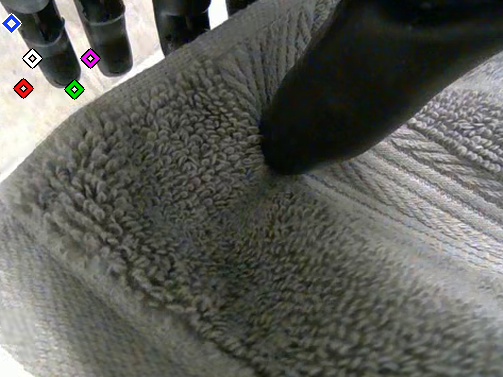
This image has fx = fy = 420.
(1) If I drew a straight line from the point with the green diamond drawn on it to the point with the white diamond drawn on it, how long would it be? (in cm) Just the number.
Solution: 6.2
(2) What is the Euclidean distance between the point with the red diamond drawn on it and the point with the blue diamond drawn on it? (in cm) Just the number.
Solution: 7.6
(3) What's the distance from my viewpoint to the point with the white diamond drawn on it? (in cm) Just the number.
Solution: 51.5
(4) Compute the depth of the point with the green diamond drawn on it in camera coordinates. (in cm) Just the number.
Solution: 55.7
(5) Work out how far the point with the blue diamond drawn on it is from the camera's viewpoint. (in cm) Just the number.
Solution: 49.3
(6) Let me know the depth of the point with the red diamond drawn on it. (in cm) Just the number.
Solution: 51.2
